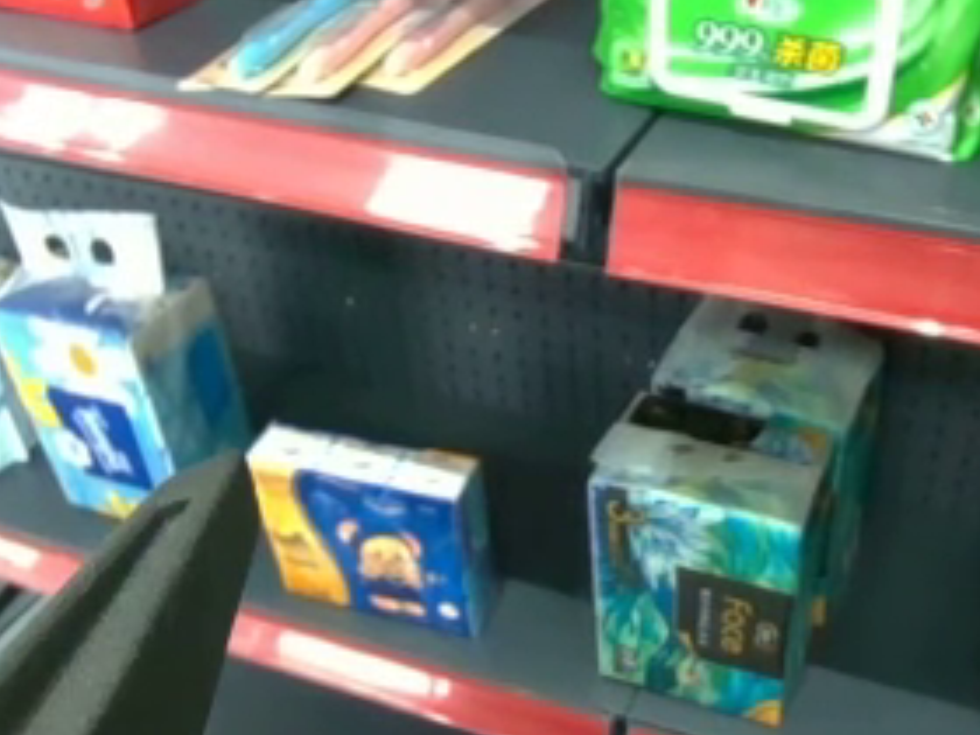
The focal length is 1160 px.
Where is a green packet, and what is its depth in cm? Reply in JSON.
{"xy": [806, 5], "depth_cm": 48.9}
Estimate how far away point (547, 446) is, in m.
0.97
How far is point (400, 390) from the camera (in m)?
1.03
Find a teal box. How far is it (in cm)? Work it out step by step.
Pixel: (120, 372)
Endpoints: (34, 417), (221, 337)
Span in pixels = sqrt((221 - 34)**2 + (417 - 337)**2) = 203 px
Actual span ~ 14.9 cm
Depth = focal length * actual span / span in pixels = 1160 * 14.9 / 203 = 85.1 cm
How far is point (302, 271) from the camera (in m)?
0.99
